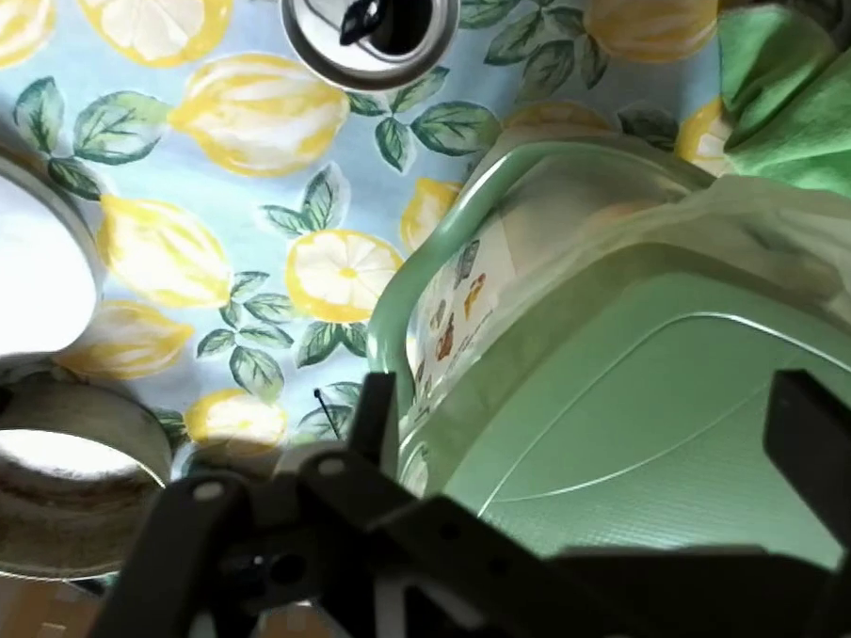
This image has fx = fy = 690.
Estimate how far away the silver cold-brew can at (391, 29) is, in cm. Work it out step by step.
Physical size ≈ 8.7 cm
Endpoints: (284, 29), (456, 29)
Size in the image = 456 - 284 = 172 px
Depth = focal length × physical size / size in the image = 690 × 8.7 / 172 = 34.9 cm
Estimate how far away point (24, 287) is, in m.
0.398
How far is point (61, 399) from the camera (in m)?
0.457
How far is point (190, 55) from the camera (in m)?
0.351
